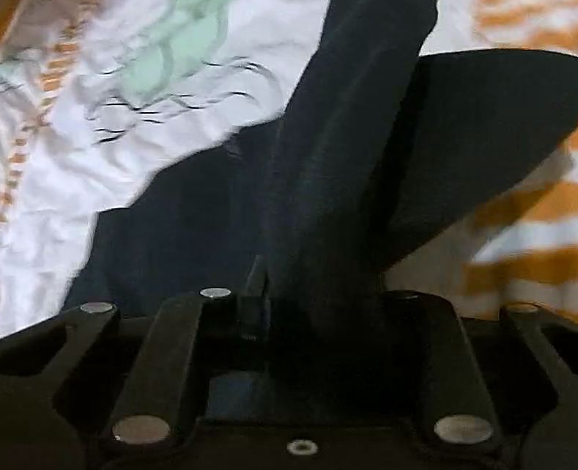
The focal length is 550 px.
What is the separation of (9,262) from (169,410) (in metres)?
0.679

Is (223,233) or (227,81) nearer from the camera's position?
(223,233)

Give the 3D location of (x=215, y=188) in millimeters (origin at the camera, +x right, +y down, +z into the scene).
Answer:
(-46, -29, 338)

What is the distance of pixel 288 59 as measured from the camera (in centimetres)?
40.8

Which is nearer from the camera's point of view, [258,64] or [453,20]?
[453,20]

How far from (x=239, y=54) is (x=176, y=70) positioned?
11.0 centimetres

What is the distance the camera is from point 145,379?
0.073 m

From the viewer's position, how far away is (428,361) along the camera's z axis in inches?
3.06

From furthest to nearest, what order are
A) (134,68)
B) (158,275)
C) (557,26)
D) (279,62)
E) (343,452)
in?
(134,68) > (279,62) > (158,275) > (557,26) > (343,452)

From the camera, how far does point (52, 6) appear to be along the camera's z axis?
3.232 feet

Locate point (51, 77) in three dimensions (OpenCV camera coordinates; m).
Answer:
(-0.421, -0.264, 0.870)

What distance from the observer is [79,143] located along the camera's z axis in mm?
633

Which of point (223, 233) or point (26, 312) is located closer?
point (223, 233)

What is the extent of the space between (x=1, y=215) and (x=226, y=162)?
0.596 meters

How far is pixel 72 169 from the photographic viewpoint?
0.613 meters

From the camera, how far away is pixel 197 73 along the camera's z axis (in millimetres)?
516

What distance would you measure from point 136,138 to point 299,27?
0.217m

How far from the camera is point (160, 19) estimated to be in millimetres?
664

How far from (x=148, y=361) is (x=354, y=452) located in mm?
34

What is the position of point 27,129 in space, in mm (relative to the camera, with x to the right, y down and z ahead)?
(-441, -163, 833)

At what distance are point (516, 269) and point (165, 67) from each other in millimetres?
476

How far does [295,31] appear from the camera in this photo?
419mm

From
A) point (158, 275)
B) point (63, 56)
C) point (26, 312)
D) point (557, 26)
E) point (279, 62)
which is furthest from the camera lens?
point (63, 56)
